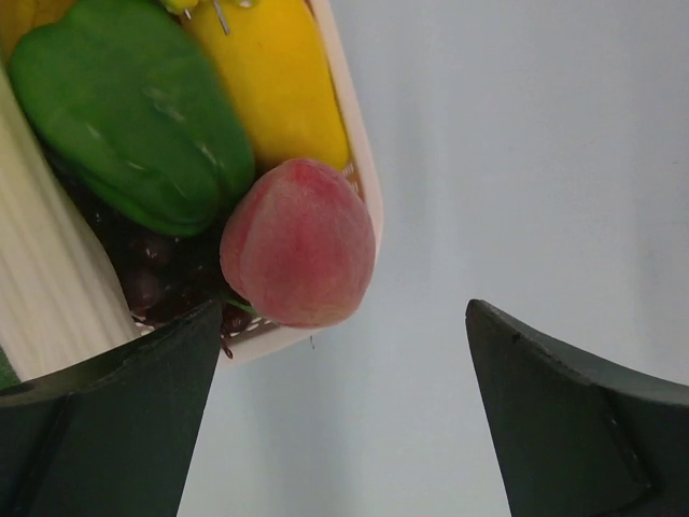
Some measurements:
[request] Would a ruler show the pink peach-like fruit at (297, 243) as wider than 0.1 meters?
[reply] nope
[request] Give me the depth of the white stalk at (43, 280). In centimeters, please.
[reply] approximately 16 centimeters
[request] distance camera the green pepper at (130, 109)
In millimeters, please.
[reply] approximately 160 millimeters
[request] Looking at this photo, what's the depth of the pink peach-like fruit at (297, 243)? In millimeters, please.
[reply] approximately 169 millimeters
